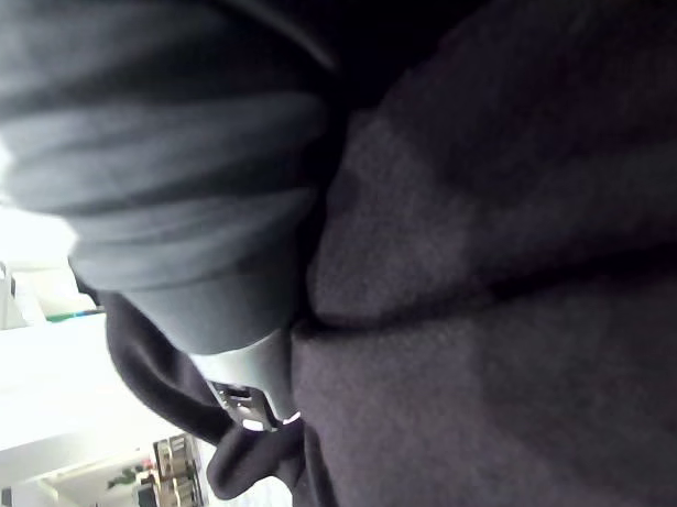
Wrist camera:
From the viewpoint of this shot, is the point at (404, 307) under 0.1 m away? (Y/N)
Y.
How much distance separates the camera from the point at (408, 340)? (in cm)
7.1 cm.
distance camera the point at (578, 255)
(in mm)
53 mm.
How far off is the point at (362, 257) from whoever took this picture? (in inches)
3.0 in.
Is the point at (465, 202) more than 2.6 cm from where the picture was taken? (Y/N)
Y.
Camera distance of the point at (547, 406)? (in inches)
2.2 in.
